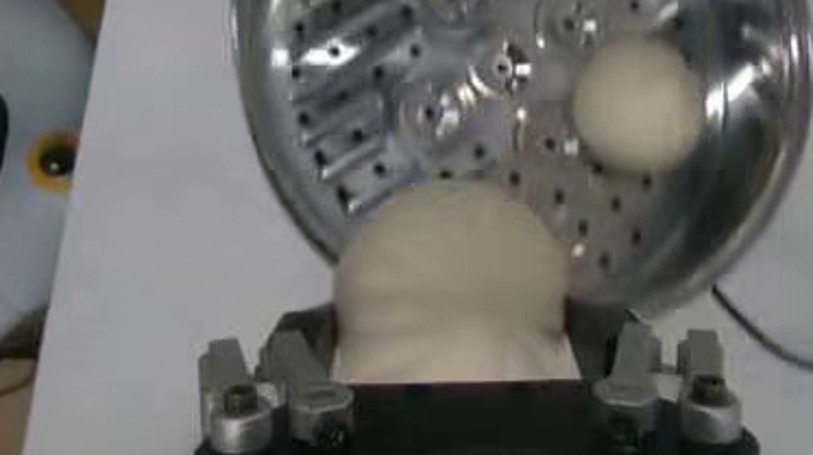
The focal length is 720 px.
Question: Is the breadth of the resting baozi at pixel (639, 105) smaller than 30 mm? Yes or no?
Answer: no

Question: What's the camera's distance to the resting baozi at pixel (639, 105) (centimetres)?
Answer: around 39.3 cm

